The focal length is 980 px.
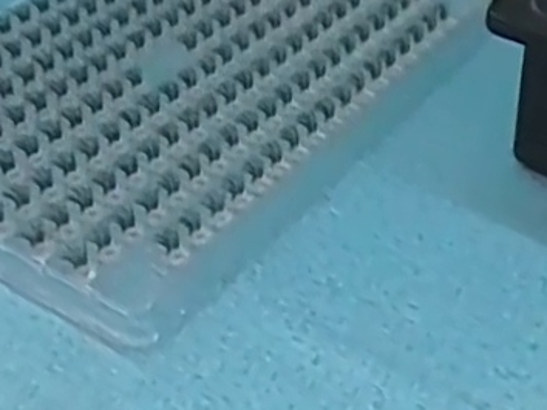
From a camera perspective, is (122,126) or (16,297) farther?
(122,126)

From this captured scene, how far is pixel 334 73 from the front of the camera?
0.580 meters

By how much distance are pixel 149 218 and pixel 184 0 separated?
0.745ft

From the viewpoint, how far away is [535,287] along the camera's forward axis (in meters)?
0.446

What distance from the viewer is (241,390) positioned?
1.312 feet

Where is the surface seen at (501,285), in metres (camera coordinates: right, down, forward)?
(0.103, 0.036, 0.447)

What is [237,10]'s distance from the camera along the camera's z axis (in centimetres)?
64.1

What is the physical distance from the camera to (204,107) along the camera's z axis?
0.548m

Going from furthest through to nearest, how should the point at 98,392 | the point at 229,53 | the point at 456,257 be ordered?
the point at 229,53 > the point at 456,257 > the point at 98,392

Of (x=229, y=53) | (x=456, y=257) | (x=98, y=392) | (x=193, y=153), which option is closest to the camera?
(x=98, y=392)

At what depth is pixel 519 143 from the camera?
20.22 inches

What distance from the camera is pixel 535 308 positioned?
435mm

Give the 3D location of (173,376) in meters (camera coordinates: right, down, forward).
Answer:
(-0.042, 0.072, 0.405)

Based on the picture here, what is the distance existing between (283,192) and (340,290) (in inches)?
2.88

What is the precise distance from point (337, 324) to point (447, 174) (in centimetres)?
12.5

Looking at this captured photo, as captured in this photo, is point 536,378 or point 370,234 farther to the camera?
point 370,234

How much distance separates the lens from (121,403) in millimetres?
393

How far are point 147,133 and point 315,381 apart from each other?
0.188 m

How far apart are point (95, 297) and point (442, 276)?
158 mm

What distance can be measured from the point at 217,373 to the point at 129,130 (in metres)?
0.177

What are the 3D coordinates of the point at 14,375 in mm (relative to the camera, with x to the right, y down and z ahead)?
(-108, 71, 404)

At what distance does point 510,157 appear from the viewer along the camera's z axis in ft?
1.715

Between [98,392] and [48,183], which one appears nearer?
[98,392]
